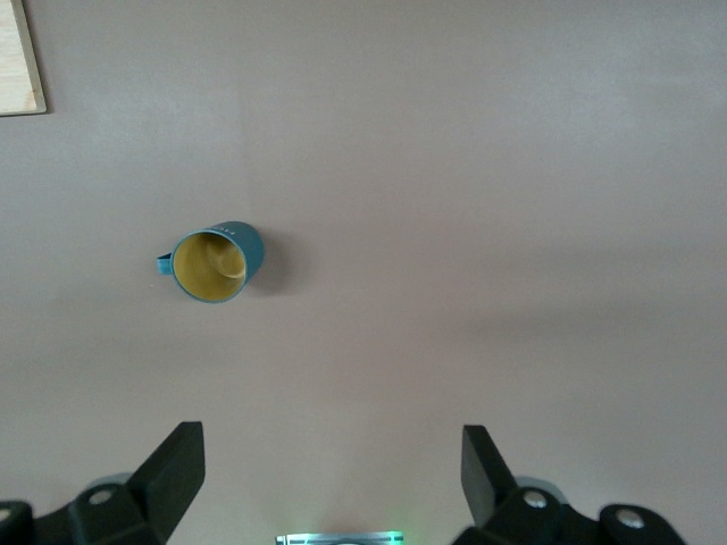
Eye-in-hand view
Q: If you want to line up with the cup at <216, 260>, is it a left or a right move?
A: left
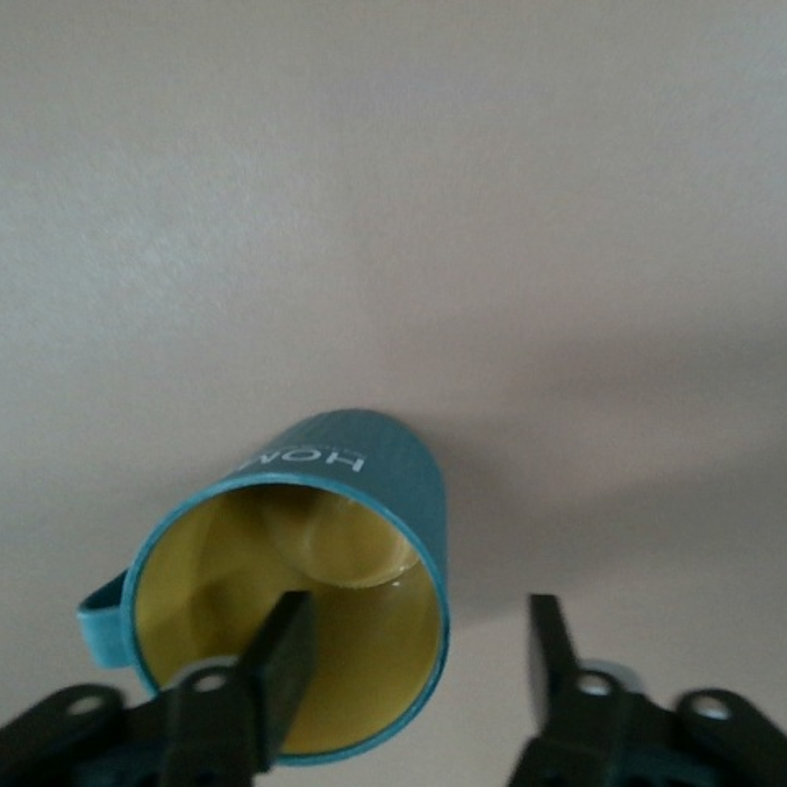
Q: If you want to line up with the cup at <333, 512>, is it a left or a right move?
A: left
